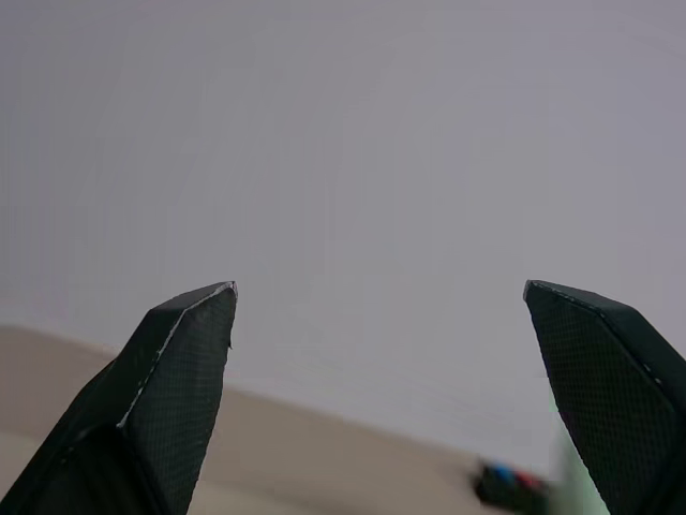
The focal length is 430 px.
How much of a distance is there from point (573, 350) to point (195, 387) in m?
0.072

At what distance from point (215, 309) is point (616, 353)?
2.98 inches

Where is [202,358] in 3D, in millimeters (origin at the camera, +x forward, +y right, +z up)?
(80, -27, -19)

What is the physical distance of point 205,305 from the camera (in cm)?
8.4

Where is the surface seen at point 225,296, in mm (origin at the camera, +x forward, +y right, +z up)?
(98, -27, -9)

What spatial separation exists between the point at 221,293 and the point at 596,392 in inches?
3.04

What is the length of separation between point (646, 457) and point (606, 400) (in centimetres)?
1.0

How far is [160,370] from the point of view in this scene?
6.3 centimetres

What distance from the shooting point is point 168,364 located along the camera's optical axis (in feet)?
0.216

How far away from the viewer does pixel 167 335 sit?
0.068 meters

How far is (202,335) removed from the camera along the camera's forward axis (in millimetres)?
81

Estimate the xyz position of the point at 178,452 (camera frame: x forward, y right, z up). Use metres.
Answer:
(0.068, -0.027, -0.032)

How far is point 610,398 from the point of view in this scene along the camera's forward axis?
70 millimetres

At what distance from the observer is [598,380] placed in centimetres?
7.3

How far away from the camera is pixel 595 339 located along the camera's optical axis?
0.243 ft

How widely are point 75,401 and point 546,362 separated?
0.299 ft

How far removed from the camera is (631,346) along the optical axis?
0.218 feet
